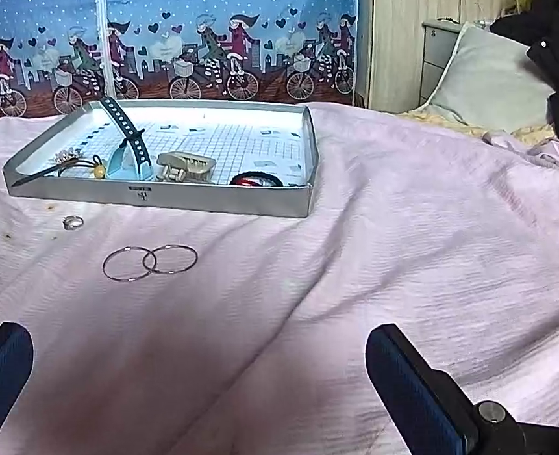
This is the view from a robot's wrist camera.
Relative to the camera, the surface at [183, 446] sits at a depth of 170 millimeters.
From the look of it, the surface at [43, 244] is 320 millimeters from the camera.
The surface at [515, 281] sits 281 millimeters from the camera.
Comparing how far the surface at [210, 369] and the surface at [185, 137] are from the camera, the nearer is the surface at [210, 369].
From the lens, the surface at [451, 84] is about 835 millimeters away.
The surface at [183, 446] and the surface at [347, 37] are 1253 millimeters apart.
